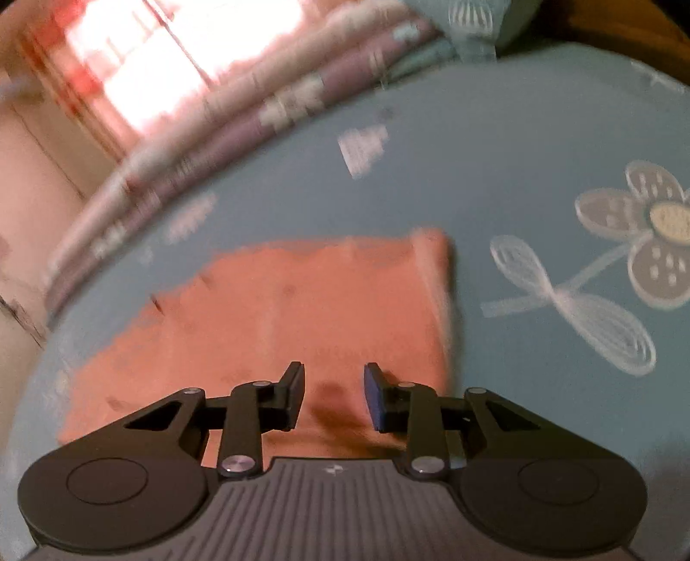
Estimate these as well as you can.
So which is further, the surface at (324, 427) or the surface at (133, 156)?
The surface at (133, 156).
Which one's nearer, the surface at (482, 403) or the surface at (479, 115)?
The surface at (482, 403).
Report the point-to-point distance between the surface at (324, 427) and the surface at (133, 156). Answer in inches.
About 35.3 inches.
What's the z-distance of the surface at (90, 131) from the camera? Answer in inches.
About 67.0 inches.
